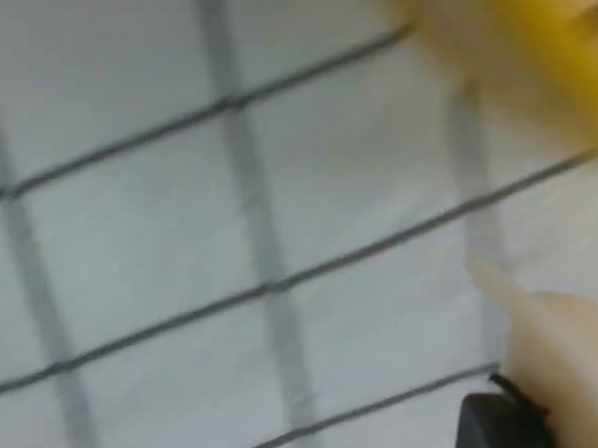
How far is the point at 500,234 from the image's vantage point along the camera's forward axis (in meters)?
0.217

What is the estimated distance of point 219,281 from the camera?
0.676 ft

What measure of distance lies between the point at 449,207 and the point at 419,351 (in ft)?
0.116

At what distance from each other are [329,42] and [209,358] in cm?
7.5

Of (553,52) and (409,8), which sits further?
(409,8)

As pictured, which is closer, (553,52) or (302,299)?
(553,52)

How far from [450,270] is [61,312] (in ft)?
0.288

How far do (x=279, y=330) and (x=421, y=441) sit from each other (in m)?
0.048

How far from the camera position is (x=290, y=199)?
20.4 centimetres

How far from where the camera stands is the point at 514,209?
0.216 m

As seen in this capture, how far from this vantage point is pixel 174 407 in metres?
0.212

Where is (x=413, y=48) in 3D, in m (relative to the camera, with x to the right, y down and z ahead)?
(0.024, -0.037, 0.199)

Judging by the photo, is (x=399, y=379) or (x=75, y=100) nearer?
(x=75, y=100)

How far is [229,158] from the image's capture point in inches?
7.82

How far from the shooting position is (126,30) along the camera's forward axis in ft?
0.611

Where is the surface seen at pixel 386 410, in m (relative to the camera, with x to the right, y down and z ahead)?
(0.021, 0.044, 0.225)

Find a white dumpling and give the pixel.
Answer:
[586, 386]

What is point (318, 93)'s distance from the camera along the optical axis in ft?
0.651
